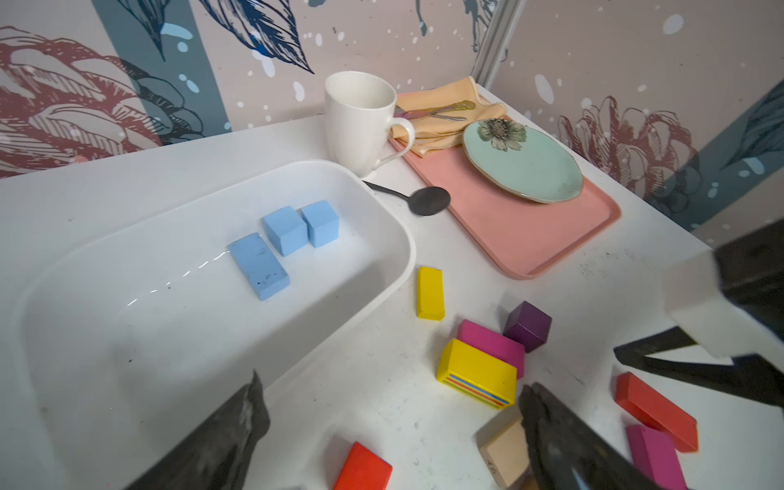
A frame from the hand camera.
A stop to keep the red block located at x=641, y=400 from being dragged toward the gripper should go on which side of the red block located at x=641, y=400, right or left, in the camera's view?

left

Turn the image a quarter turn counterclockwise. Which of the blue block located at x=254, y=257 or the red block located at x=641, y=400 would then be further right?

the red block

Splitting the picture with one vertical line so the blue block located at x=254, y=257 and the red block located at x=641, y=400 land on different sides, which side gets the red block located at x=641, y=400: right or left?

right

